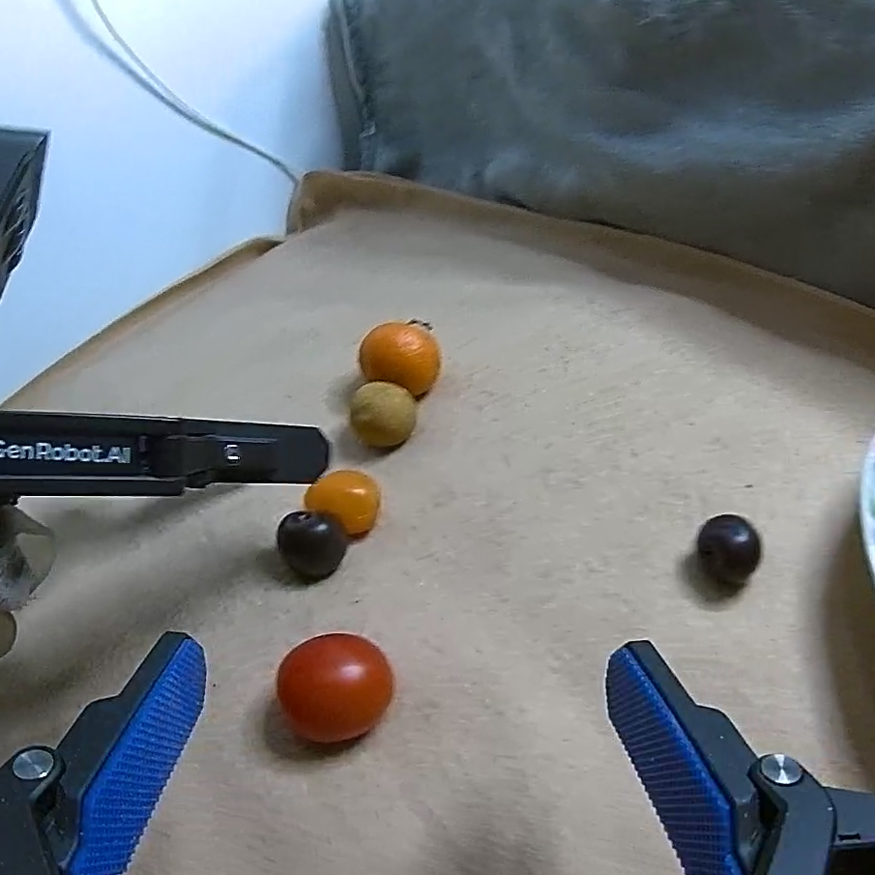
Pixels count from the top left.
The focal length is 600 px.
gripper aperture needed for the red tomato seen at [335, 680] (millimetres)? 32
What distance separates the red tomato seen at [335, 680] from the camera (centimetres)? 15.2
